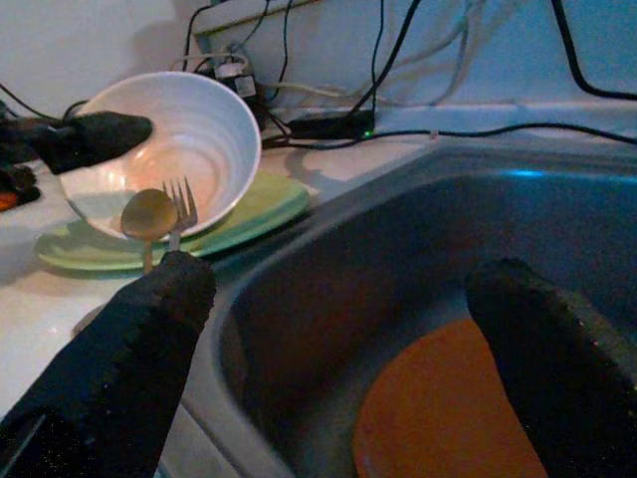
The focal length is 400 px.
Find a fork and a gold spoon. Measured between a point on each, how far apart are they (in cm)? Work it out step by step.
Fork: at (186, 208), depth ≈ 32.7 cm
Gold spoon: at (149, 216), depth ≈ 29.8 cm
Offset across the image ≈ 2.0 cm
Depth offset = 32.7 - 29.8 = 2.9 cm
Distance = √(offset across the image² + depth offset²) = √(2.0² + 2.9²) = 3.5 cm
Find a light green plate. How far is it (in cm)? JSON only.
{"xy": [74, 246], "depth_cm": 34.2}
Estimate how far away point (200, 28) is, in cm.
83.6
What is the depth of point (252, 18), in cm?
71.1
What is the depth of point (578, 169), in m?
0.341
